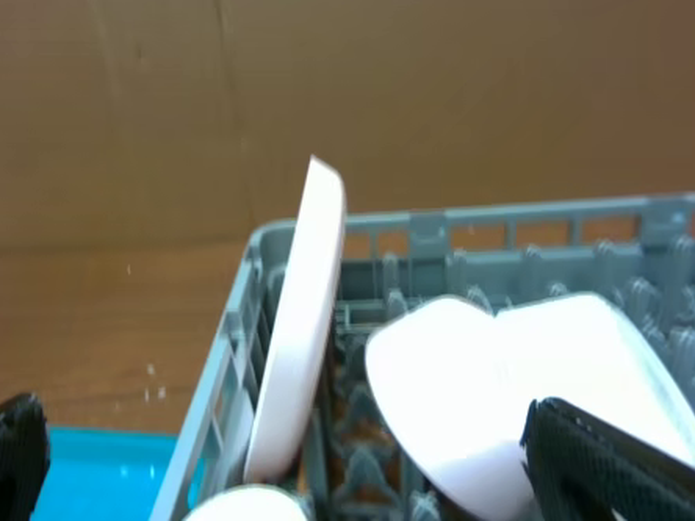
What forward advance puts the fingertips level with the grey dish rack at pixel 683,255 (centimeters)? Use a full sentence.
To be level with the grey dish rack at pixel 683,255, the gripper must still advance 29.0cm.

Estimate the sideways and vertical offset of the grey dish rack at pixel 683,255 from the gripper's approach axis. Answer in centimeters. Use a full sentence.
The sideways and vertical offset from the gripper's axis to the grey dish rack at pixel 683,255 is 31.4cm right and 10.9cm down.

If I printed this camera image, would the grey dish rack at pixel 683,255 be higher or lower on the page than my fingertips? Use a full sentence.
In the camera image, the grey dish rack at pixel 683,255 appears higher than the fingertips.

